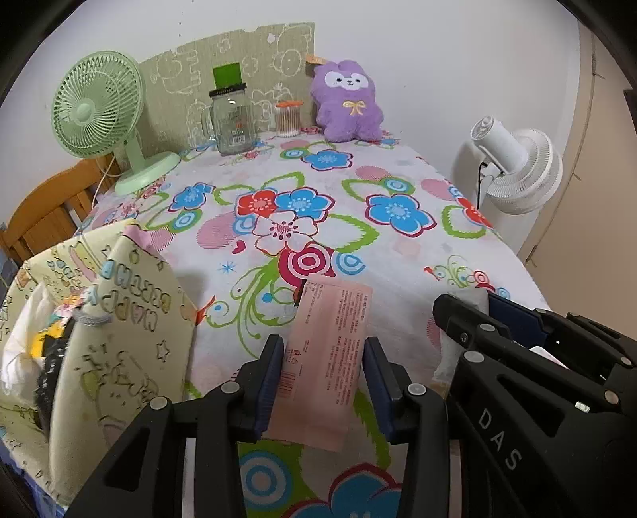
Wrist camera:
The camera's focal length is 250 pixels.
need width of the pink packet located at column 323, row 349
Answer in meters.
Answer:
0.038 m
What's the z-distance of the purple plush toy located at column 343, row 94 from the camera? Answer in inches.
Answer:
14.9 in
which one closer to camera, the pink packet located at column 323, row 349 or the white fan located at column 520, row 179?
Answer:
The pink packet
